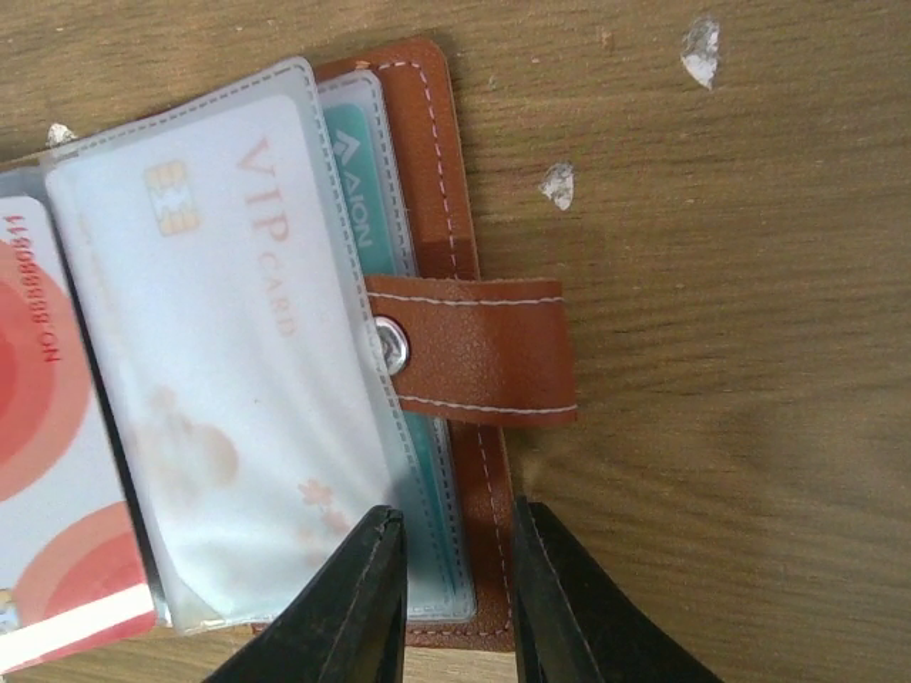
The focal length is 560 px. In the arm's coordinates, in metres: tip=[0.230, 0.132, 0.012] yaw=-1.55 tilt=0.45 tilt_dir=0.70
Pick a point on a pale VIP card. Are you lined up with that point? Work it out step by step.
Pale VIP card: pixel (242, 356)
Spot straight below the gripper: (460, 535)
Gap right in the picture ≈ -0.035 m
Gap up in the picture ≈ 0.031 m
Picture right, in the arm's axes = (cos(yaw), sin(yaw)) = (cos(-1.55), sin(-1.55)) = (0.021, -1.000)
Picture up, in the arm's axes = (-sin(yaw), cos(yaw)) = (1.000, 0.021)
Move = gap right * picture right + gap up * picture up = -0.035 * (0.021, -1.000) + 0.031 * (1.000, 0.021) = (0.030, 0.036) m
Target = tip + move = (0.230, 0.132) + (0.030, 0.036) = (0.260, 0.168) m
Length of the move = sqrt(0.030^2 + 0.036^2) = 0.047 m
Lined up (within 0.02 m)? 0.047 >= 0.02, so no
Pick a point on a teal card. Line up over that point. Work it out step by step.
Teal card: pixel (356, 199)
Spot straight below the gripper: (460, 535)
Gap right in the picture ≈ -0.014 m
Gap up in the picture ≈ 0.056 m
Picture right, in the arm's axes = (cos(yaw), sin(yaw)) = (cos(-1.55), sin(-1.55)) = (0.021, -1.000)
Picture up, in the arm's axes = (-sin(yaw), cos(yaw)) = (1.000, 0.021)
Move = gap right * picture right + gap up * picture up = -0.014 * (0.021, -1.000) + 0.056 * (1.000, 0.021) = (0.056, 0.015) m
Target = tip + move = (0.230, 0.132) + (0.056, 0.015) = (0.286, 0.147) m
Length of the move = sqrt(0.056^2 + 0.015^2) = 0.058 m
Lined up already (within 0.02 m)? 0.058 >= 0.02, so no
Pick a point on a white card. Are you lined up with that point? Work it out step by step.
White card: pixel (43, 413)
Spot straight below the gripper: (460, 535)
Gap right in the picture ≈ -0.075 m
Gap up in the picture ≈ 0.021 m
Picture right, in the arm's axes = (cos(yaw), sin(yaw)) = (cos(-1.55), sin(-1.55)) = (0.021, -1.000)
Picture up, in the arm's axes = (-sin(yaw), cos(yaw)) = (1.000, 0.021)
Move = gap right * picture right + gap up * picture up = -0.075 * (0.021, -1.000) + 0.021 * (1.000, 0.021) = (0.019, 0.075) m
Target = tip + move = (0.230, 0.132) + (0.019, 0.075) = (0.249, 0.207) m
Length of the move = sqrt(0.019^2 + 0.075^2) = 0.077 m
Lined up (within 0.02 m)? 0.077 >= 0.02, so no
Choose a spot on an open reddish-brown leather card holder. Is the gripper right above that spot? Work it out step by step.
Open reddish-brown leather card holder: pixel (427, 86)
Spot straight below the gripper: (460, 535)
Gap right in the picture ≈ -0.002 m
Gap up in the picture ≈ 0.073 m
Picture right, in the arm's axes = (cos(yaw), sin(yaw)) = (cos(-1.55), sin(-1.55)) = (0.021, -1.000)
Picture up, in the arm's axes = (-sin(yaw), cos(yaw)) = (1.000, 0.021)
Move = gap right * picture right + gap up * picture up = -0.002 * (0.021, -1.000) + 0.073 * (1.000, 0.021) = (0.073, 0.004) m
Target = tip + move = (0.230, 0.132) + (0.073, 0.004) = (0.303, 0.136) m
Length of the move = sqrt(0.073^2 + 0.004^2) = 0.073 m
Lined up (within 0.02 m)? 0.073 >= 0.02, so no
